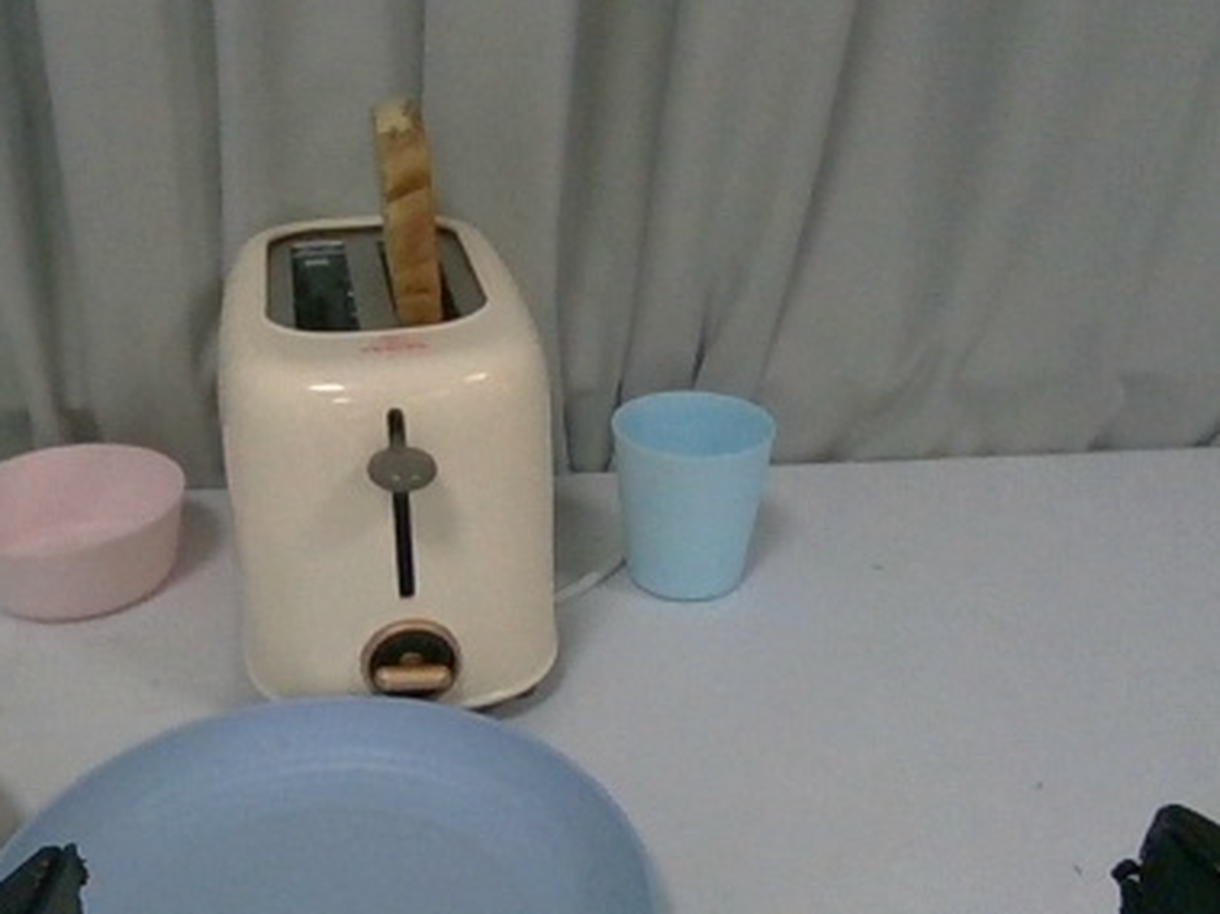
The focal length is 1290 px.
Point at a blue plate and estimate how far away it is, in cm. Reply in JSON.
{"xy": [375, 912], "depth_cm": 44.6}
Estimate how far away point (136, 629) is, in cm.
61.7
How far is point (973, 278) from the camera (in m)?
0.678
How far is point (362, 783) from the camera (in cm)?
50.3
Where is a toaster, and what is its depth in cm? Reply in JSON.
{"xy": [381, 439], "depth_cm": 46.6}
